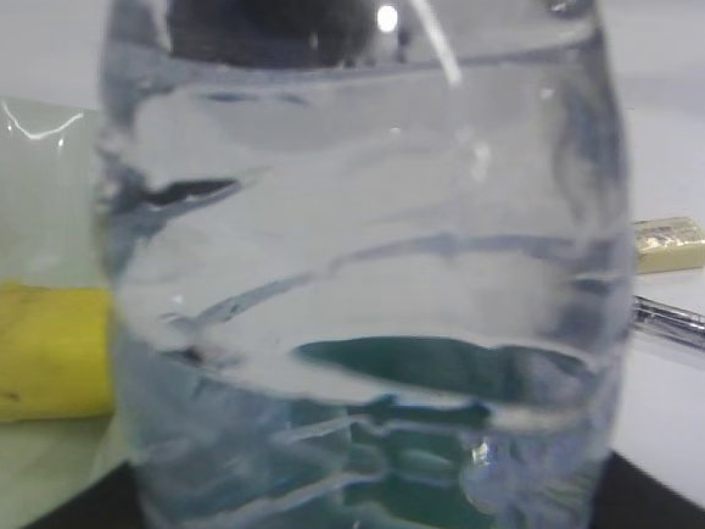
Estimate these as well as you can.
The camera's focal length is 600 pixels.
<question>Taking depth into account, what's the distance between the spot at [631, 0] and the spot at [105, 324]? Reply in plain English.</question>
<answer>Close to 56.7 cm.</answer>
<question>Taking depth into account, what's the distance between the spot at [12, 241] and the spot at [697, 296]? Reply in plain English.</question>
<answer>Close to 27.0 cm.</answer>
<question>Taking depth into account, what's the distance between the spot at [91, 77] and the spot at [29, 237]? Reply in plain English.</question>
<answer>Close to 21.7 cm.</answer>
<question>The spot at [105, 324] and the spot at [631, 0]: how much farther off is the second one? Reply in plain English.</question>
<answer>Around 38.4 cm deeper.</answer>
